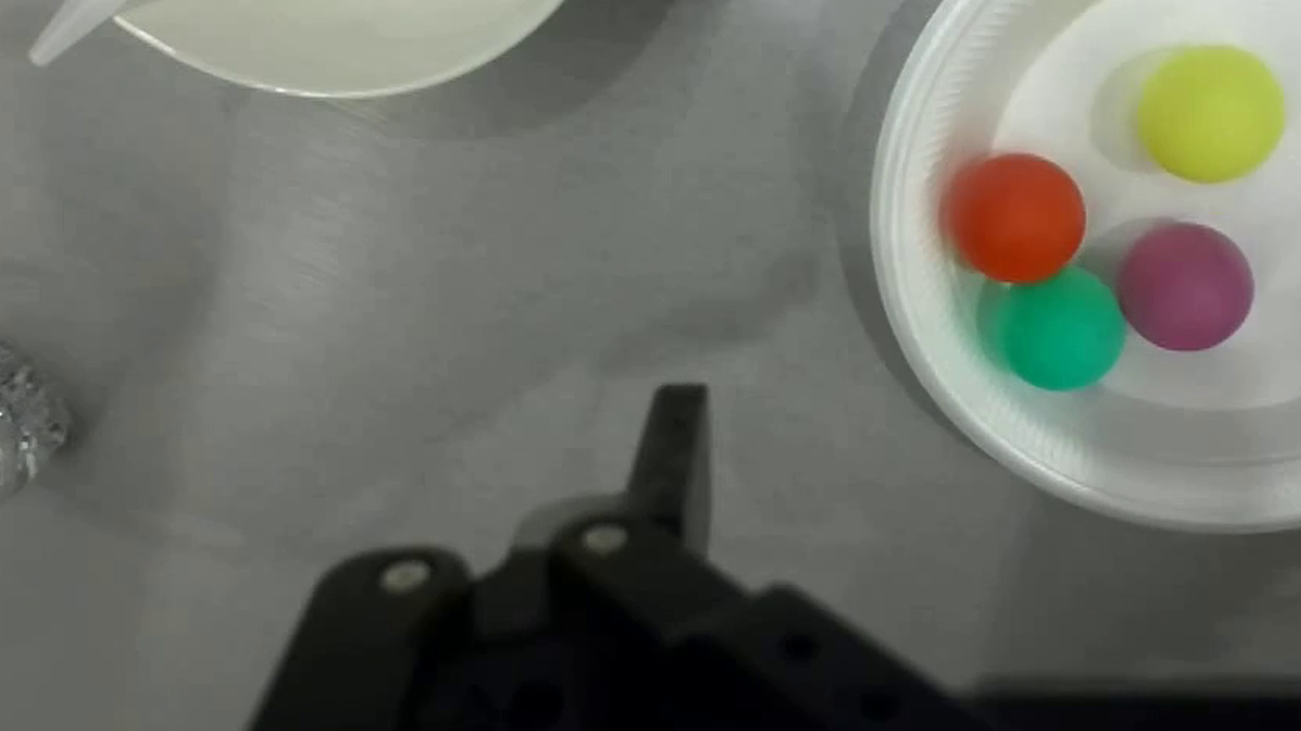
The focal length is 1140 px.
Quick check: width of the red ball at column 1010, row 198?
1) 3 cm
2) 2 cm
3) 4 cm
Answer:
3
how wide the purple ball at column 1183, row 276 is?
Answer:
4 cm.
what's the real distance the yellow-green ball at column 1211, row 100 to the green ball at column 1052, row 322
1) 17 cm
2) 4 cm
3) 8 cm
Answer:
3
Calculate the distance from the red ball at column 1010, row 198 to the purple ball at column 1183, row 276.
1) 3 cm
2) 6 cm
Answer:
2
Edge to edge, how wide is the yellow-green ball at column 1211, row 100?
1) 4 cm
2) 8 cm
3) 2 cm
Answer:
1
